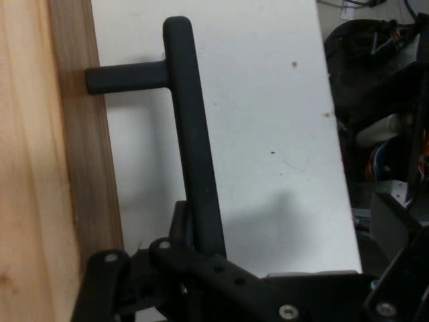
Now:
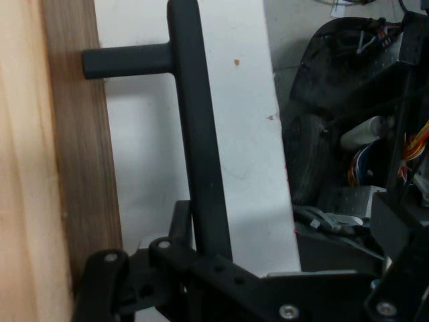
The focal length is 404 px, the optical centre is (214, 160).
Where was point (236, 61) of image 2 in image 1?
[294, 63]
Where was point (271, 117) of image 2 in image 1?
[327, 114]
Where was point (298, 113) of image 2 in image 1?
hidden
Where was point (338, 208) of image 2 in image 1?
[357, 203]
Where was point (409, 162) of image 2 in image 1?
[427, 157]
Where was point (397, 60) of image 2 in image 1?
[415, 60]
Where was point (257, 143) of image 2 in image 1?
[315, 139]
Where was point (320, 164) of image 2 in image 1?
hidden
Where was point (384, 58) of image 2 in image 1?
[400, 58]
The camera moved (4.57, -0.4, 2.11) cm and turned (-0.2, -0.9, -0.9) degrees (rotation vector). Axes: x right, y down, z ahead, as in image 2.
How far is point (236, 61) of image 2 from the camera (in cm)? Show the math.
Match in image 1: (294, 63)
Lens distortion: small
Without the rotation = (294, 63) rotated by (0.2, 0.9, 0.9) degrees = (302, 63)
Shift in x = 302 - 236 = 66 px
Pixels from centre = 302 - 214 = 88 px
Depth = (focal length * move right - pixels from centre * move ahead) / shift = (404 * 4.57 - 88 * 2.11) / 66 = (1846.28 - 185.68) / 66 = 1660.6 / 66 = 25.2 cm
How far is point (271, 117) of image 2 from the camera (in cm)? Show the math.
Match in image 1: (327, 114)
Lens distortion: small
Without the rotation = (327, 114) rotated by (0.2, 0.9, 0.9) degrees = (335, 114)
Shift in x = 335 - 271 = 64 px
Pixels from centre = 335 - 214 = 121 px
Depth = (focal length * move right - pixels from centre * move ahead) / shift = (404 * 4.57 - 121 * 2.11) / 64 = (1846.28 - 255.31) / 64 = 1590.97 / 64 = 24.9 cm
